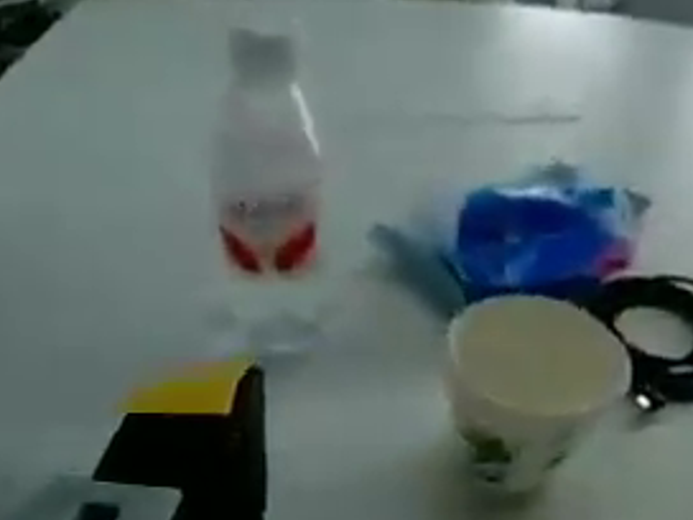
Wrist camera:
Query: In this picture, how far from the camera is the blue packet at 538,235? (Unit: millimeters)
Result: around 357 millimeters
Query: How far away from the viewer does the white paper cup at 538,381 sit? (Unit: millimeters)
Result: around 196 millimeters
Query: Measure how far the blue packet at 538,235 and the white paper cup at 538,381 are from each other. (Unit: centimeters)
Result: around 18.4 centimeters
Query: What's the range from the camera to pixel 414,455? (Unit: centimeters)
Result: around 26.0 centimeters
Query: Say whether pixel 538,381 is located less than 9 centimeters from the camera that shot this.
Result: no
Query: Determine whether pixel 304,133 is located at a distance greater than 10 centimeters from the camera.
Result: yes
